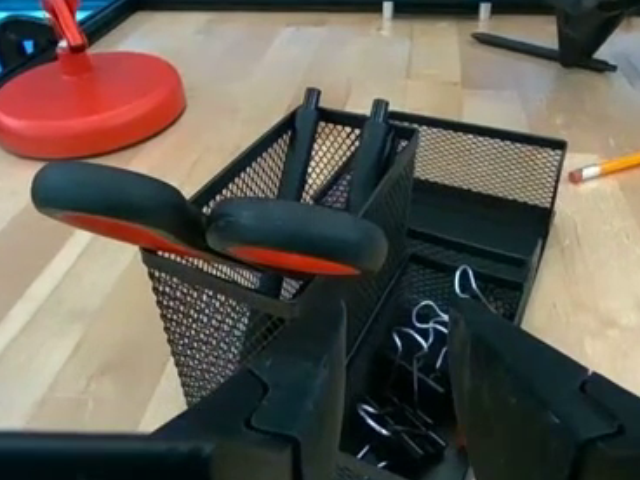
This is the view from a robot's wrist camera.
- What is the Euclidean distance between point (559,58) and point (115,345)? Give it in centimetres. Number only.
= 44.3
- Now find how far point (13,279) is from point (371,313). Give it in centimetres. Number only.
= 20.1
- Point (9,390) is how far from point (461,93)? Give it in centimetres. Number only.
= 38.1
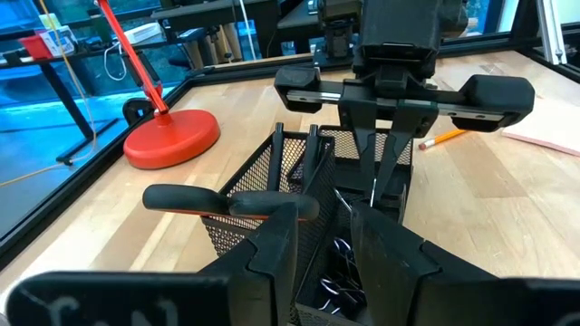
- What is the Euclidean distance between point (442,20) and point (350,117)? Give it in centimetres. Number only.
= 9.0
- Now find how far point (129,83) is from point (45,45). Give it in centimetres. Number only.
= 126.6
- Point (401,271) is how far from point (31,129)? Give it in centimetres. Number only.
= 388.2
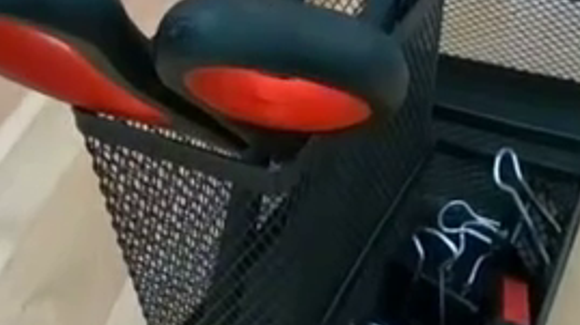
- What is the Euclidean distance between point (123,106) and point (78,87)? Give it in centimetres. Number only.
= 1.0
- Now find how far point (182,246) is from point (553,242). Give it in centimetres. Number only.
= 11.6
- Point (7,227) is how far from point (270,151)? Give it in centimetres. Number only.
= 17.3
